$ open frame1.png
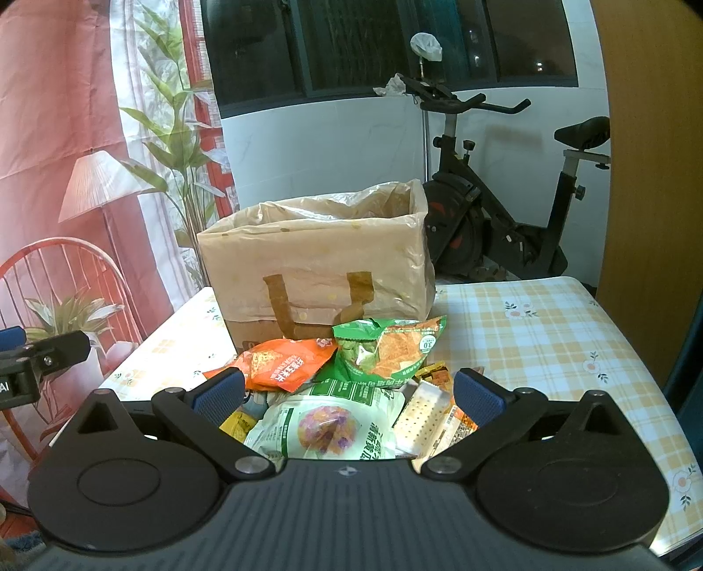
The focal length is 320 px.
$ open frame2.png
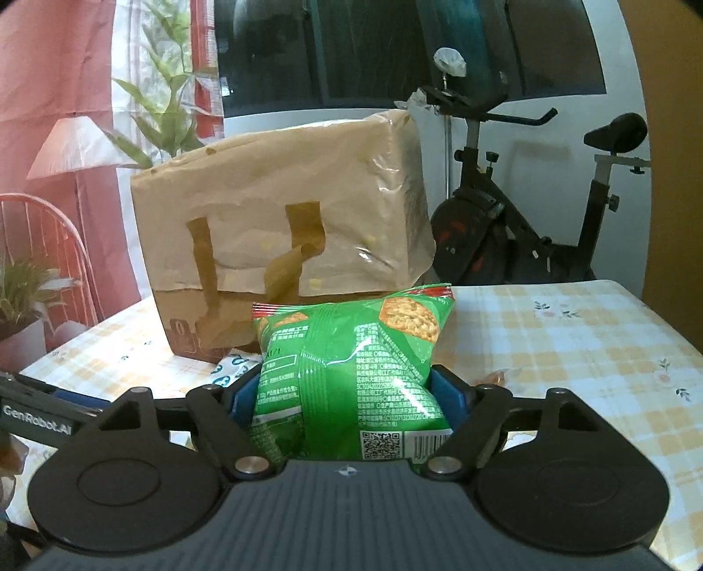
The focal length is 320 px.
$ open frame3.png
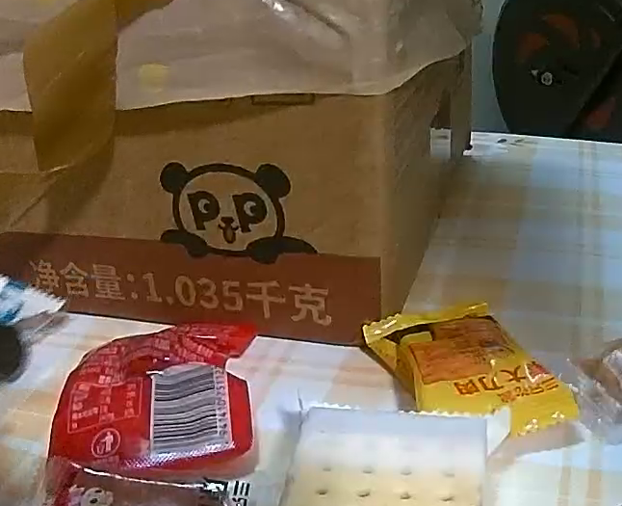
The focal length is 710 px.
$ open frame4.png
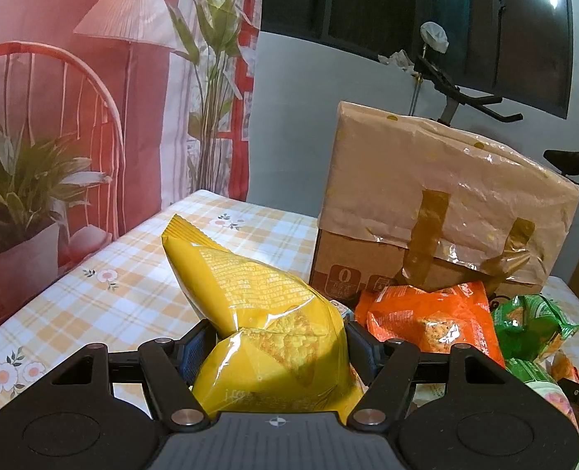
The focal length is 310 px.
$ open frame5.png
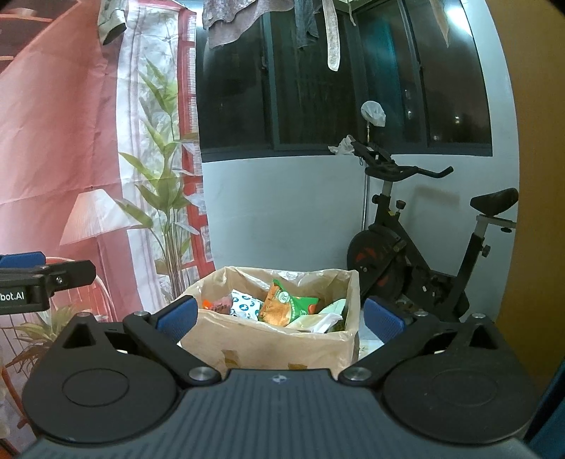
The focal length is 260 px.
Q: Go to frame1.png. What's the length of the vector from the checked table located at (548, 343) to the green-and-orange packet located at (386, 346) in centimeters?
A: I get 27.7 cm.
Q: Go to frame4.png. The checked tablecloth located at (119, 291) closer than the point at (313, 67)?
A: yes
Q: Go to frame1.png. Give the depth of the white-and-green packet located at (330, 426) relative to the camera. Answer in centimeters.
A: It's 26.2 cm away.
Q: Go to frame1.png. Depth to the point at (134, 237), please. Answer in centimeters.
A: About 63.4 cm.
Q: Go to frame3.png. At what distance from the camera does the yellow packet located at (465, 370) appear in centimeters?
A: 20.2 cm.
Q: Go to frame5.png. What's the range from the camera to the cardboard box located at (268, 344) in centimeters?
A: I'd say 34.4 cm.
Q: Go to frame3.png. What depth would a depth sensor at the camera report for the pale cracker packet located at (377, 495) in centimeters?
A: That's 14.0 cm.
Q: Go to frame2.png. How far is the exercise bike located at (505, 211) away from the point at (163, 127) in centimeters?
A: Just about 117.4 cm.
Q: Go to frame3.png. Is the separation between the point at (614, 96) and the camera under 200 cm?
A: yes
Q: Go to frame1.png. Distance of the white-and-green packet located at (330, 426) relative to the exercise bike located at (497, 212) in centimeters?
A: roughly 121.6 cm
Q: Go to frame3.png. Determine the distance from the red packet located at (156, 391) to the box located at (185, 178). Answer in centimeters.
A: Just about 6.9 cm.
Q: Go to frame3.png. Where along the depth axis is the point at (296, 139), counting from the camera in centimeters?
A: I'd say 21.5 cm.
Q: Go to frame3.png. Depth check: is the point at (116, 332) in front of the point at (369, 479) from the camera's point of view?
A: no
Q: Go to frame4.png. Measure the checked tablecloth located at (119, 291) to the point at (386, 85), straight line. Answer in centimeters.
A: Around 162.0 cm.
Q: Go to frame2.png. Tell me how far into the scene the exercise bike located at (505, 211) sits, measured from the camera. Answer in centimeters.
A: I'd say 112.9 cm.
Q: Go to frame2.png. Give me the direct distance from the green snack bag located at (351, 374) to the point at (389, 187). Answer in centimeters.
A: Close to 14.4 cm.
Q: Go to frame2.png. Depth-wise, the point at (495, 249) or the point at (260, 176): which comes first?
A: The closer one is the point at (260, 176).
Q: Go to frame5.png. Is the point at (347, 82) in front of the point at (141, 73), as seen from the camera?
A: no
